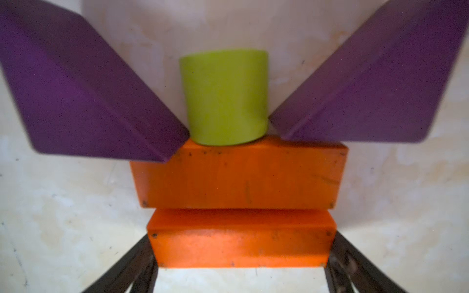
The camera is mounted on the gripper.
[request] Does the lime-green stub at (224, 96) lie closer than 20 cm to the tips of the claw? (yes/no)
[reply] yes
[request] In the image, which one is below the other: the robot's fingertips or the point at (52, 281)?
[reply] the point at (52, 281)
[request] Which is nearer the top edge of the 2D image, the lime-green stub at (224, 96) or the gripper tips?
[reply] the lime-green stub at (224, 96)
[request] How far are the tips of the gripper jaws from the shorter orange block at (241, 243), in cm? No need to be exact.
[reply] 2 cm
